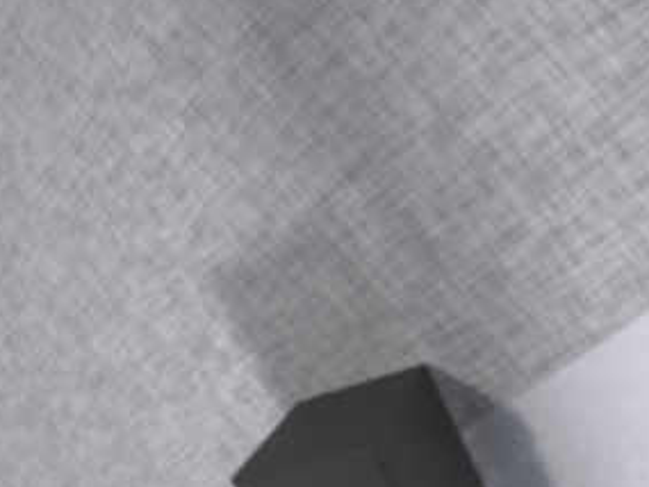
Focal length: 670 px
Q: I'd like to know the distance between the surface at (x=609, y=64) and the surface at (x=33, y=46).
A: 8.3 in
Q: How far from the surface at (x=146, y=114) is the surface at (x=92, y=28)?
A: 1.6 in
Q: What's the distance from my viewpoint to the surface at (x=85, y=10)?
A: 9.0 in
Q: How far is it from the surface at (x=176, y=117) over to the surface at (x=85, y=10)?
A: 2.3 in
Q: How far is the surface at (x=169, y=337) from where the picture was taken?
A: 10.1 in
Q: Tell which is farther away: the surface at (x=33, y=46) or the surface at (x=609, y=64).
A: The surface at (x=33, y=46)
